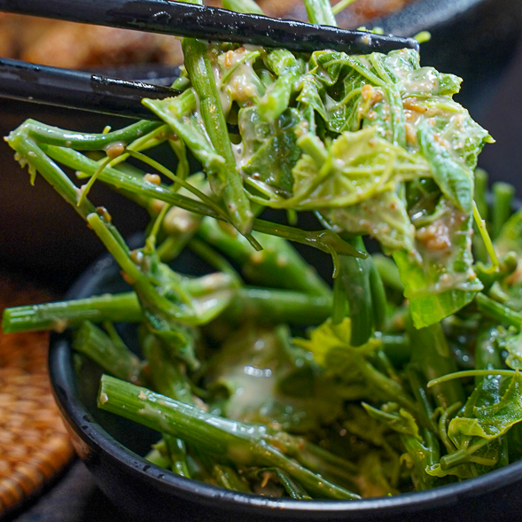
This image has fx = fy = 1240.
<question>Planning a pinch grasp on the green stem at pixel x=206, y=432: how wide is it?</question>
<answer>7 mm, roughly.</answer>
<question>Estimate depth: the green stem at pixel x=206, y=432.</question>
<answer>Approximately 239 mm.</answer>
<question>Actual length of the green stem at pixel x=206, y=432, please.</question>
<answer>close to 54 mm</answer>
